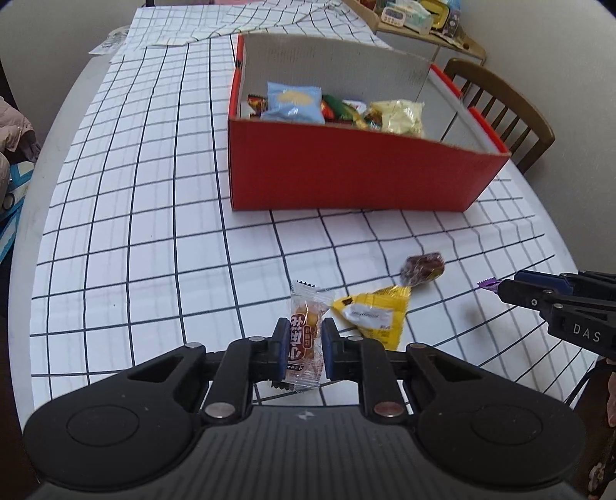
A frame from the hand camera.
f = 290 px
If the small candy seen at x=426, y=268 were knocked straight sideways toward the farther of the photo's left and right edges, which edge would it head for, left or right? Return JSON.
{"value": "left"}
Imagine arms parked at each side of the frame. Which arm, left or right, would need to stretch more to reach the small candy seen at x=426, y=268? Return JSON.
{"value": "left"}
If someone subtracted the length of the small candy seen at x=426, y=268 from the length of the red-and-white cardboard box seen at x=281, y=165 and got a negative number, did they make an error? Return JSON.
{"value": "yes"}
